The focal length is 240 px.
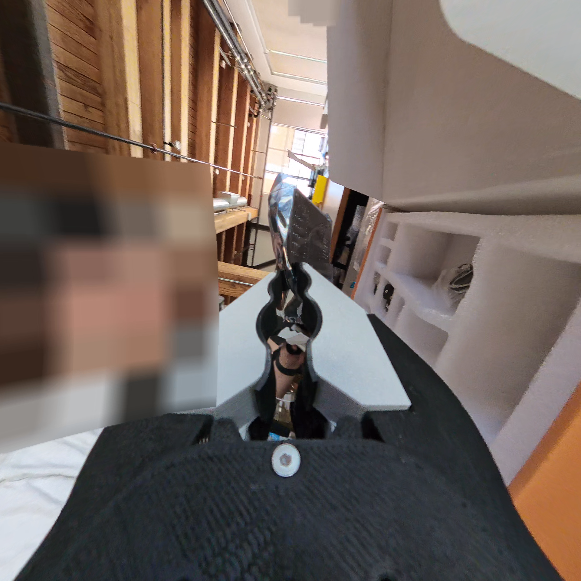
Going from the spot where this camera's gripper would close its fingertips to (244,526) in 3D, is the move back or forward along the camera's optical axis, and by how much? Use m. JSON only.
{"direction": "back", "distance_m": 0.111}

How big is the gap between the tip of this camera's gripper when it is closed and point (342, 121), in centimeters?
29.9

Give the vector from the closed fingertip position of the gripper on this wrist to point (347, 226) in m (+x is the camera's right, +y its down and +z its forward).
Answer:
(0.281, -0.302, 1.046)

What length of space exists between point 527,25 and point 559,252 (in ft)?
0.326

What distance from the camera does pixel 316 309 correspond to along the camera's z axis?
99mm

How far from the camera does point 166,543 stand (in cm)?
4.0

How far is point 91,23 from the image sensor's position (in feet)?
8.239

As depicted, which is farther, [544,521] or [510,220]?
[510,220]

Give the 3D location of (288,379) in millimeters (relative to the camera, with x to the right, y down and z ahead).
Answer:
(-5, 216, 591)

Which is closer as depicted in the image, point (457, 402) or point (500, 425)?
point (457, 402)

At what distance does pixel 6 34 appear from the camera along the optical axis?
1782 millimetres

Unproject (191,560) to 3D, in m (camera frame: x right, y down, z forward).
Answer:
(-0.016, 0.042, 0.038)

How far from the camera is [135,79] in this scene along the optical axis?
2828 mm

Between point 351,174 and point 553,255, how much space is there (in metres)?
0.289

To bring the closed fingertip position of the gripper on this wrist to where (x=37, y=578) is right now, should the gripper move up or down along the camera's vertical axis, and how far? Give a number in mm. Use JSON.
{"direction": "down", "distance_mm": 60}

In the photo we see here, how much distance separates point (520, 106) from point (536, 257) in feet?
0.260

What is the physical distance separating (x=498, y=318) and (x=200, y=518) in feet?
0.618

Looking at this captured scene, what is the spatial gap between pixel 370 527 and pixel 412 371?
0.042 meters

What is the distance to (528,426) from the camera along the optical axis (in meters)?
0.109

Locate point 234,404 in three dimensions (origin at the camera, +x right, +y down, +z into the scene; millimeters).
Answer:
(-15, 31, 66)

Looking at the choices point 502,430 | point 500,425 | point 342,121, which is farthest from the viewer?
point 342,121

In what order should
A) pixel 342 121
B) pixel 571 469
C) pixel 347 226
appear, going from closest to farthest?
pixel 571 469 → pixel 342 121 → pixel 347 226

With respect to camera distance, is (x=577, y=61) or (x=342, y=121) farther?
(x=342, y=121)

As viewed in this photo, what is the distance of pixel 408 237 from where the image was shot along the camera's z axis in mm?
297

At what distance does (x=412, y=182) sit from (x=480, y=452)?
10.62 inches

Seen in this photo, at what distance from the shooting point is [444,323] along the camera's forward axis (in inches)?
7.20

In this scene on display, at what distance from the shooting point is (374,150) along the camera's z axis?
345 millimetres
